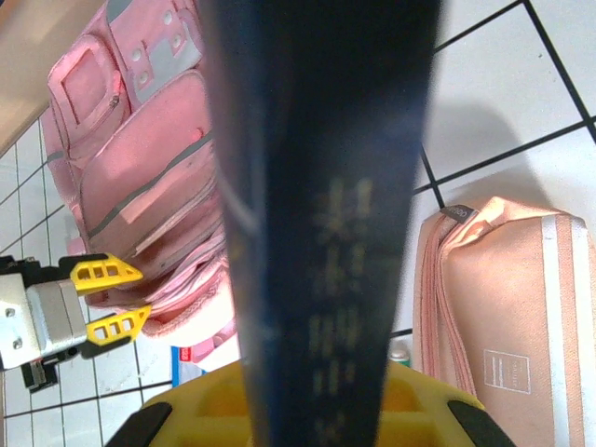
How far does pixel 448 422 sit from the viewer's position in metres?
0.056

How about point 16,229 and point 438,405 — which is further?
point 16,229

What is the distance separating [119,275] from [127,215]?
76mm

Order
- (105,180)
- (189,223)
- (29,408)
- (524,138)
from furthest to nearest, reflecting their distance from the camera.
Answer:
(29,408) > (105,180) > (189,223) > (524,138)

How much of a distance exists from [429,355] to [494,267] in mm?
73

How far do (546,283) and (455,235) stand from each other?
56 millimetres

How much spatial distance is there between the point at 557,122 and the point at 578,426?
18.4 cm

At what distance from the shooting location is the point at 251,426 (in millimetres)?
56

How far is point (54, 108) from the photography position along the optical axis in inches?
19.54

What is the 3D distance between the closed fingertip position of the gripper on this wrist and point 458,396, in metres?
0.040

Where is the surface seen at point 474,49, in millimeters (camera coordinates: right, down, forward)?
(131, -132, 271)

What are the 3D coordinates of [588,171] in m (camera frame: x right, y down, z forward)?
(0.182, -0.035, 0.228)

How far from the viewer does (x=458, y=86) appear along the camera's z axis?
10.84 inches

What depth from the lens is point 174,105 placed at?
1.199 feet

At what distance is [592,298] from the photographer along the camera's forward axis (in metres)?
0.202

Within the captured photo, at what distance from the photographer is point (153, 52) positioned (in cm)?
40.3

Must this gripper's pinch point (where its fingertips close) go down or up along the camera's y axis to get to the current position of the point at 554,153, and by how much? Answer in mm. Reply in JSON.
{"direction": "up", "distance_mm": 83}

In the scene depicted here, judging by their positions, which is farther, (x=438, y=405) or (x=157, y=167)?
(x=157, y=167)

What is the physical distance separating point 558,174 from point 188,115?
30.7 cm

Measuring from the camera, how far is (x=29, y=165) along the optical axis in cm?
67.7

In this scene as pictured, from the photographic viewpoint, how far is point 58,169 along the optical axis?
1.623ft

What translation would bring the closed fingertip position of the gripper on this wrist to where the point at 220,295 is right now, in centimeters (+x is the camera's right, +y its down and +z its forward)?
(-6.7, 2.3, 21.8)

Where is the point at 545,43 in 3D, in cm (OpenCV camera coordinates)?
(16.8, -12.5, 24.7)

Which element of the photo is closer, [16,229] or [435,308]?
[435,308]

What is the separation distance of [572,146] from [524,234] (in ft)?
0.236

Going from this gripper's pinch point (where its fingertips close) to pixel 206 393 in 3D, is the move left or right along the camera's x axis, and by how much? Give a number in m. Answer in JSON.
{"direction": "left", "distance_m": 0.019}

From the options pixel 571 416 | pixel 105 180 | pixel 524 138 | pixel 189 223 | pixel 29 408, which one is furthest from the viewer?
pixel 29 408
